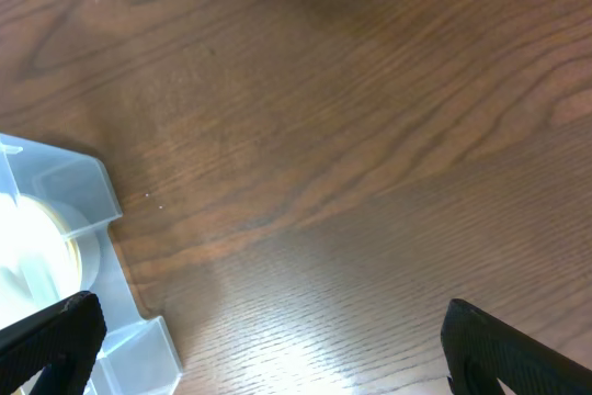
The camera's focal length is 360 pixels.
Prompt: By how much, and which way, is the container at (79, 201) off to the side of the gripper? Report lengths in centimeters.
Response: Measured left/right from the fingertips, the container at (79, 201) sits 17.2 cm left.

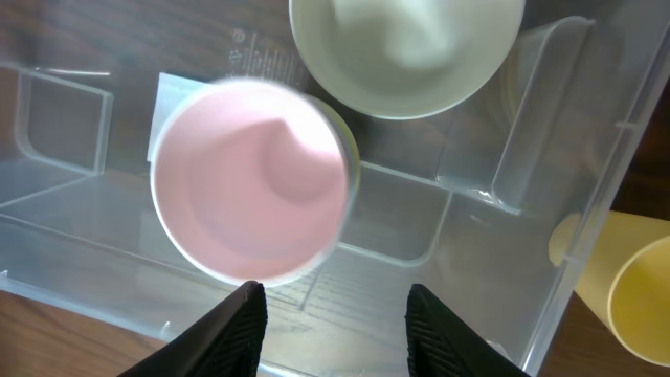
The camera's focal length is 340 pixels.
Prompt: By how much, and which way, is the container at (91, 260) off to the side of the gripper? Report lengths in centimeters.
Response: Measured left/right from the fingertips, the container at (91, 260) sits 21.5 cm left.

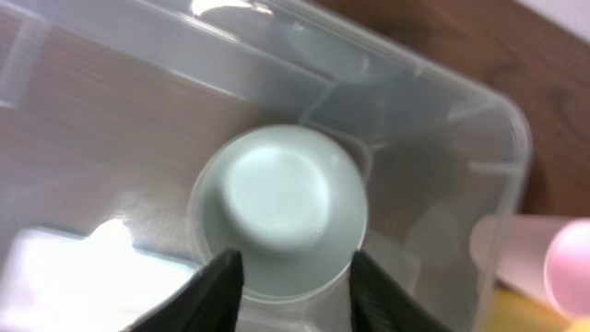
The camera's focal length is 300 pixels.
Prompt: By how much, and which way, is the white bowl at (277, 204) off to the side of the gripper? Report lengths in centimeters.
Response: Measured left/right from the fingertips, the white bowl at (277, 204) sits 1.2 cm left.

